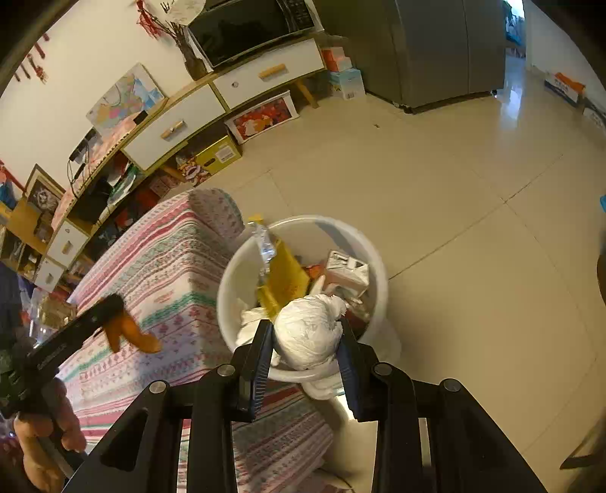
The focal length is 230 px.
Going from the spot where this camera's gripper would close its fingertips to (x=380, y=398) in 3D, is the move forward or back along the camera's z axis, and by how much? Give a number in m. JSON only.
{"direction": "back", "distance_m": 0.064}

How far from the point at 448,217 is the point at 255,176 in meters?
0.677

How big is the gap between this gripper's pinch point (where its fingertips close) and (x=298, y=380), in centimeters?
9.3

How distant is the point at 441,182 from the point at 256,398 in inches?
28.48

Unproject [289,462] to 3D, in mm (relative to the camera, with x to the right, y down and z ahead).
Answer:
(-19, 240, 212)

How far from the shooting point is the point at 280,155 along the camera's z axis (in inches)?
33.15

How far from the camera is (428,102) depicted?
70.9 centimetres

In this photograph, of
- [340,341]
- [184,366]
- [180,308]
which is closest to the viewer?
[340,341]

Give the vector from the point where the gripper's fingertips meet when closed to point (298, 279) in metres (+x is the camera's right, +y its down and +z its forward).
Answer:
(-0.009, -0.022, 0.153)

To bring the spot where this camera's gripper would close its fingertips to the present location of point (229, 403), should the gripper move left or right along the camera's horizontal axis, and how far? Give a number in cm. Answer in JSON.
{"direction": "left", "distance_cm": 2.5}

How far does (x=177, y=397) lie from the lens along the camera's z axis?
63 millimetres

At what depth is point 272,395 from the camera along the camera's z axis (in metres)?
0.295

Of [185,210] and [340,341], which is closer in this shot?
[340,341]

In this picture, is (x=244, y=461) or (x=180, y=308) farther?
(x=180, y=308)

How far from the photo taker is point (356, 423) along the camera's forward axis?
0.398m

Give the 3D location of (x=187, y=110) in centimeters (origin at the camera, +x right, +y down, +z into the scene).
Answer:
(-47.8, -64.1, 70.9)

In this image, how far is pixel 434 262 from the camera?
19.36 inches

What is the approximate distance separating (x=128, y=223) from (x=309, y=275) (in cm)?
105.6

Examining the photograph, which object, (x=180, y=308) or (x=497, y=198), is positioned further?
(x=497, y=198)

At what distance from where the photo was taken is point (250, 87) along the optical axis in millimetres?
742

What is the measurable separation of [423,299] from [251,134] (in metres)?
1.007

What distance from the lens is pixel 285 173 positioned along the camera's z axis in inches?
30.73

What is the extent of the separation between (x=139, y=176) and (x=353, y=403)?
1.172 m

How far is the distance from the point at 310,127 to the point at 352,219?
550mm

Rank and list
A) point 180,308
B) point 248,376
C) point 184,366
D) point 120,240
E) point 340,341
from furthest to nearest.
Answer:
1. point 120,240
2. point 180,308
3. point 184,366
4. point 340,341
5. point 248,376

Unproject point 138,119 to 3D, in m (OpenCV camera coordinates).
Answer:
(-0.722, -0.639, 0.667)

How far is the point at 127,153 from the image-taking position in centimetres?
71.1
